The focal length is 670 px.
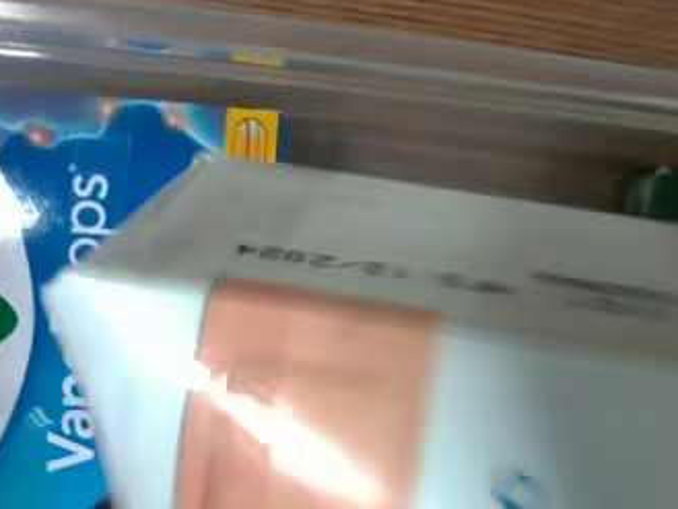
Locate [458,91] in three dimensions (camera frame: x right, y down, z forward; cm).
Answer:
(3.5, -4.7, 18.9)

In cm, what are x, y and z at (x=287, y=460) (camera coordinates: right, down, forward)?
(-0.4, 1.7, 5.6)

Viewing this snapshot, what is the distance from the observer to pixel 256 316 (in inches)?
2.13

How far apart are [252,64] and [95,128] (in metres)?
0.048

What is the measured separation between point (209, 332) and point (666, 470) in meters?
0.039

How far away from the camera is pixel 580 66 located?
0.188 metres

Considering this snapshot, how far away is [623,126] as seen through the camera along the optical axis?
18.9 cm

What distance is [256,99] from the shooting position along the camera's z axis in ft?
0.626

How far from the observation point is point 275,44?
7.43 inches

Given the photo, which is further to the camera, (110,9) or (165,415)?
(110,9)

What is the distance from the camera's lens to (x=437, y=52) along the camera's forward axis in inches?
7.40

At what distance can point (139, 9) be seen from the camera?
0.619ft

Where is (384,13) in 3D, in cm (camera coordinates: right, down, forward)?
(1.3, -6.9, 18.7)

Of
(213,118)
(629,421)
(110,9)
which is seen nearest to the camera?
(629,421)

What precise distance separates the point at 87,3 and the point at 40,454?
0.118 meters

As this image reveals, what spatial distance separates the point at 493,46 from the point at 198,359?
159 mm

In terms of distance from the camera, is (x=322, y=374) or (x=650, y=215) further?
(x=650, y=215)

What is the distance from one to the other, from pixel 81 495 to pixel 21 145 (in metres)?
0.085

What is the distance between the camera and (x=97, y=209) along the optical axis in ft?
0.538

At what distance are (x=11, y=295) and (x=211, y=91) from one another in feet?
0.236

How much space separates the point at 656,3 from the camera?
18.5 cm

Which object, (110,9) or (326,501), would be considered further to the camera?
(110,9)

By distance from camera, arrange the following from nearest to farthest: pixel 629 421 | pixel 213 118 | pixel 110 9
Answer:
pixel 629 421 → pixel 213 118 → pixel 110 9
